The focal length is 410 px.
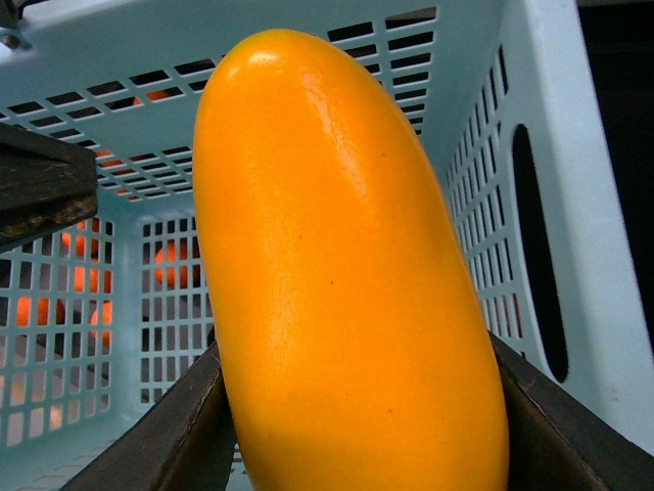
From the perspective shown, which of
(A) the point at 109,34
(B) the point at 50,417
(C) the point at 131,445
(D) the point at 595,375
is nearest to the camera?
(C) the point at 131,445

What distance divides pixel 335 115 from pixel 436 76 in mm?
181

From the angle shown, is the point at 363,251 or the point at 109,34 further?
the point at 109,34

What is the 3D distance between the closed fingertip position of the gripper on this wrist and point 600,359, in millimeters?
81

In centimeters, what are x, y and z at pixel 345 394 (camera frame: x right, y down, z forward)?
(0.3, 2.3, 6.4)

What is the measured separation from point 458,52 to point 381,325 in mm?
192

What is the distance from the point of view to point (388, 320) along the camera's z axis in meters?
0.07

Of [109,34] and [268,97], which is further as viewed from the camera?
[109,34]

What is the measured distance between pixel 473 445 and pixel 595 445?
0.02 metres

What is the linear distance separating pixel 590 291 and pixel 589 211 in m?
0.03

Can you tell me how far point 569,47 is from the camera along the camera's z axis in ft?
0.48

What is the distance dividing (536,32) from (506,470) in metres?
0.15

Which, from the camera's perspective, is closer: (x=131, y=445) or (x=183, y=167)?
(x=131, y=445)

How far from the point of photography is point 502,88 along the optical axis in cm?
18.4

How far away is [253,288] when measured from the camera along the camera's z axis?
0.227ft

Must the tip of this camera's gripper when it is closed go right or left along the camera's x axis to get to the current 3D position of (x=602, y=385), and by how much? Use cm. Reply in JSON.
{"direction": "right", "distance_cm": 7.6}

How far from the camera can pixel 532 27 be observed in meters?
0.15

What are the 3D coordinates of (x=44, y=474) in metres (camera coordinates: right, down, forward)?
(-0.199, 0.158, 0.284)

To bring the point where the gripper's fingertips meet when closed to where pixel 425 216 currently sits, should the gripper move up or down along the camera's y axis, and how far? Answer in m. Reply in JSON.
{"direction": "up", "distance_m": 0.028}

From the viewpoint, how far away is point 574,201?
134 mm

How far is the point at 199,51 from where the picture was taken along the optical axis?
0.670ft

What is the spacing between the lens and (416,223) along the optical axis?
6.9 cm

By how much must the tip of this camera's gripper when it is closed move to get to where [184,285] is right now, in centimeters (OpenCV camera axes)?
(-14.2, 1.1, 28.1)

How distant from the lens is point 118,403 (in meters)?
0.35

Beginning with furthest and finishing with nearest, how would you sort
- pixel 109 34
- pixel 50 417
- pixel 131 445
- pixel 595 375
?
pixel 50 417 → pixel 109 34 → pixel 595 375 → pixel 131 445

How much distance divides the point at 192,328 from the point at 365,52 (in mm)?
276

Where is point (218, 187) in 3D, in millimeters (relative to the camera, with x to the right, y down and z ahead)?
(-20, -11, 74)
